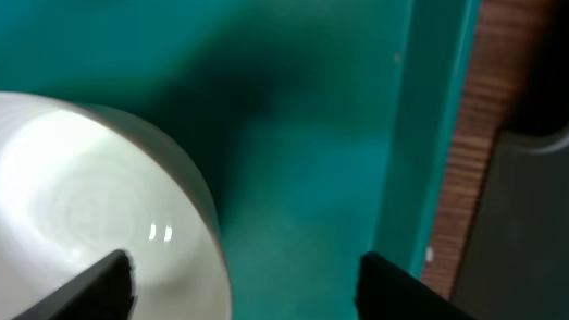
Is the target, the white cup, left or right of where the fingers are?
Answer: My answer: left.
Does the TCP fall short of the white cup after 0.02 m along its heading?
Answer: yes
